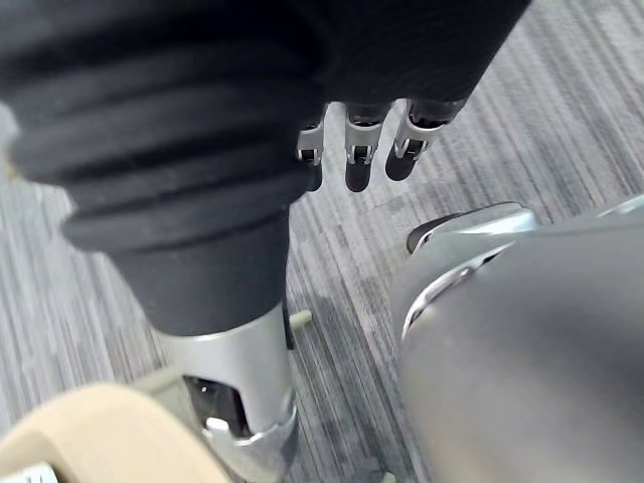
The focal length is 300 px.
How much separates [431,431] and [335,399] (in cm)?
54.3

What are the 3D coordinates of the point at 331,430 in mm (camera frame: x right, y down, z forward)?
(34, 358, 610)

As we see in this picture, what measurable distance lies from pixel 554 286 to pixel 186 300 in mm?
126

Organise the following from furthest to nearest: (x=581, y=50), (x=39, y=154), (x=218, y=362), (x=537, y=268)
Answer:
(x=581, y=50)
(x=537, y=268)
(x=218, y=362)
(x=39, y=154)

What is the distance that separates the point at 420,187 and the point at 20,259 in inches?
46.34

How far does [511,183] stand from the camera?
0.52 metres

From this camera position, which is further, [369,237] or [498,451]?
[369,237]

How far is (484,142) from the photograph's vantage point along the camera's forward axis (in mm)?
538

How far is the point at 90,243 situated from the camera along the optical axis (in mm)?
57

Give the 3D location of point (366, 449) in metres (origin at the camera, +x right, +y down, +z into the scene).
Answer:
(0.101, 0.380, 0.584)

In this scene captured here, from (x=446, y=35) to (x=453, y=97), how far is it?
0.090 feet

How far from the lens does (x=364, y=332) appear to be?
0.60m

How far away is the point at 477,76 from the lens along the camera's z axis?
0.08m

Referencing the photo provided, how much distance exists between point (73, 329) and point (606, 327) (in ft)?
3.55

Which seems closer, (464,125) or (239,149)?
(239,149)

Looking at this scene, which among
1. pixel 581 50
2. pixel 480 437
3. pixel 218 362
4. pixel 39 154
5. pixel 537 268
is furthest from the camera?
pixel 581 50

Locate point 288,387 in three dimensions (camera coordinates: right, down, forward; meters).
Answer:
(-0.007, 0.035, 0.079)

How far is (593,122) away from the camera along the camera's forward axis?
48.8 cm

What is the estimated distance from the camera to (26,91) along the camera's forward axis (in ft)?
0.14

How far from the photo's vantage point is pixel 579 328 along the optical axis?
9.5cm

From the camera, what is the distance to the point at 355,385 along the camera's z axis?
597mm

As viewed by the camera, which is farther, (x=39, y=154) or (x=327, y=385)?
(x=327, y=385)

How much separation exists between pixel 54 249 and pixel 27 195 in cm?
22.1
